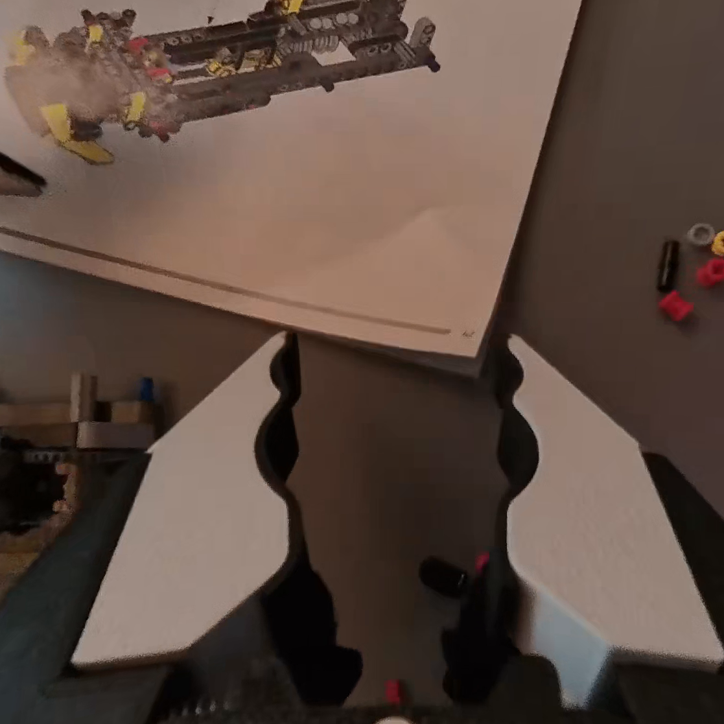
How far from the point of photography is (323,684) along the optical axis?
158 mm

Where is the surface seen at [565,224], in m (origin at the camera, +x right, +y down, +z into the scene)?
(0.070, -0.046, 0.175)

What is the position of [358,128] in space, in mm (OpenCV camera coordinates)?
(0, -83, 194)

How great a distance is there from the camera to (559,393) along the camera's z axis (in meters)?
0.104

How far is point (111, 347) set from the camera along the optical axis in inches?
7.69

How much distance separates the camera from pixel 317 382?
0.179 m

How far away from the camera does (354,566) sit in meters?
0.165

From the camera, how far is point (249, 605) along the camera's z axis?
0.066 m

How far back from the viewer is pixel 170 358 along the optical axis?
19.1cm

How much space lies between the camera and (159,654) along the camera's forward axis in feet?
0.203

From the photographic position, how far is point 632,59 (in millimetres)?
183

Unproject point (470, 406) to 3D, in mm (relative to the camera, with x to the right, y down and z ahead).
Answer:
(37, 16, 168)
